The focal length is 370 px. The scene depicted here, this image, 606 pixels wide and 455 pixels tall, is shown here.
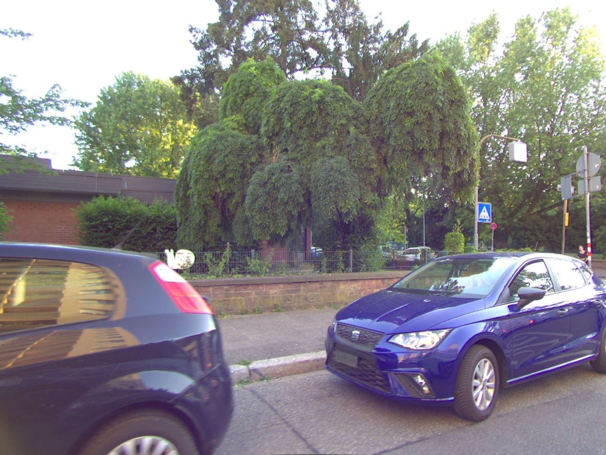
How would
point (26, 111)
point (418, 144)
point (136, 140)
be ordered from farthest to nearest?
point (136, 140), point (26, 111), point (418, 144)

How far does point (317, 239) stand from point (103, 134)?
3918 cm

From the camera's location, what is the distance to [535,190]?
2958cm

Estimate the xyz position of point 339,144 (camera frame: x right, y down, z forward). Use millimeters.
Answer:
(844, -1819, 8492)

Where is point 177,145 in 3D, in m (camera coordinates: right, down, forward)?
(-14.82, -9.35, 44.63)

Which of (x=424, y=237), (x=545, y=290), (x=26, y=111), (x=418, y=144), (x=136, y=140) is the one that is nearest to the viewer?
(x=545, y=290)

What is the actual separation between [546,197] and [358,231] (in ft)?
112

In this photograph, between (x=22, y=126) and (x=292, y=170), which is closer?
(x=292, y=170)

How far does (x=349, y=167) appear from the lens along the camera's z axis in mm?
8260

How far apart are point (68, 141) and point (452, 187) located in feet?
163

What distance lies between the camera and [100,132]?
152 ft

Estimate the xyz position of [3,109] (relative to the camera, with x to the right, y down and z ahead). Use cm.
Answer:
(-666, -253, 856)

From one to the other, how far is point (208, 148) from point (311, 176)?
109 inches

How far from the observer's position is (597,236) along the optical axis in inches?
951

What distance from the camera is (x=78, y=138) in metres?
45.9

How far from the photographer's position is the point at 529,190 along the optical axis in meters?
31.0

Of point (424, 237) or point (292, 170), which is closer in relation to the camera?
point (292, 170)

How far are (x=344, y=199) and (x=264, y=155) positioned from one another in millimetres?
2626

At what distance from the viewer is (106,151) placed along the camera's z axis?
44266mm

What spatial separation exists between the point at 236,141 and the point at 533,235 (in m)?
26.0

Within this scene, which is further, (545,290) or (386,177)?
(386,177)

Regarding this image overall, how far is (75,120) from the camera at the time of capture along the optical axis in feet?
32.8

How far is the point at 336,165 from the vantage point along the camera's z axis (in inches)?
313
